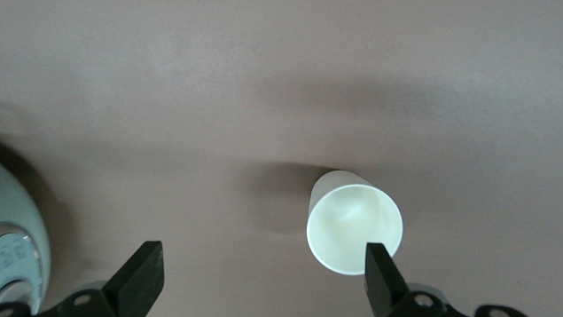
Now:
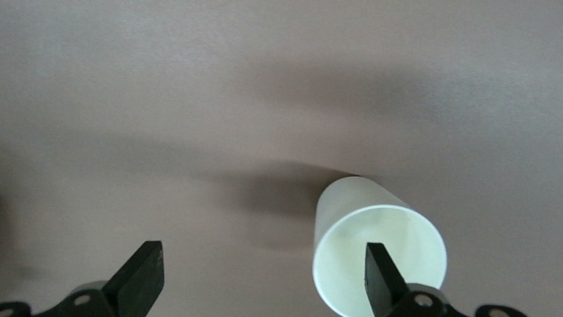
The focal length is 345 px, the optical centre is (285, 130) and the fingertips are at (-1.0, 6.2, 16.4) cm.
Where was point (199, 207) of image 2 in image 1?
[217, 201]
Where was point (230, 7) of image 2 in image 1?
[235, 49]
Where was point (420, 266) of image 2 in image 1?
[387, 236]
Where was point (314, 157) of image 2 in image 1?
[306, 156]
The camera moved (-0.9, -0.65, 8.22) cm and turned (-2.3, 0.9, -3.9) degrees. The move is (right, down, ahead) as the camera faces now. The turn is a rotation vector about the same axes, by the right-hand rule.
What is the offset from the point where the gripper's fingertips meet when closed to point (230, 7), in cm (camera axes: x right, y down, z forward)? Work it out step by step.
Match in image 1: (235, 49)
Lens distortion: small
With the camera's turn undone = (235, 49) rotated by (2.3, -0.9, 3.9) degrees = (235, 31)
Disparity in y = 31 − 7 = 24 px
Pixels from centre = 31 − 130 = -99 px
Depth = (focal length × move down − pixels from centre × move ahead) / disparity = (345 × (-0.65) − (-99) × 8.22) / 24 = (-224.25 − (-813.78)) / 24 = 589.53 / 24 = 24.6 cm
Right of the camera = (x − centre x) × depth / focal length = (230 − 285) × 24.6 / 345 = -3.9 cm
Down from the camera = (y − centre y) × depth / focal length = (7 − 130) × 24.6 / 345 = -8.8 cm
From the fingertips = (right, down, depth) − fingertips = (-3.9, -8.8, 24.6) − (-1.0, 6.2, 16.4) = (-2.9, -15.0, 8.2) cm
Between the fingers? no
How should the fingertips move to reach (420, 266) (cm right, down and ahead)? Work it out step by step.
Match in image 1: (387, 236)
Lens distortion: small
With the camera's turn undone = (387, 236) rotated by (2.3, -0.9, 3.9) degrees = (373, 227)
Disparity in x = 373 − 420 = -47 px
Pixels from centre = 373 − 285 = 88 px
Depth = (focal length × move right − pixels from centre × move ahead) / disparity = (345 × (-0.9) − 88 × 8.22) / (-47) = (-310.5 − 723.36) / (-47) = -1033.86 / (-47) = 22.0 cm
Right of the camera = (x − centre x) × depth / focal length = (420 − 285) × 22.0 / 345 = 8.6 cm
Down from the camera = (y − centre y) × depth / focal length = (266 − 130) × 22.0 / 345 = 8.7 cm
From the fingertips = (right, down, depth) − fingertips = (8.6, 8.7, 22.0) − (-1.0, 6.2, 16.4) = (9.6, 2.5, 5.6) cm
Between the fingers? no
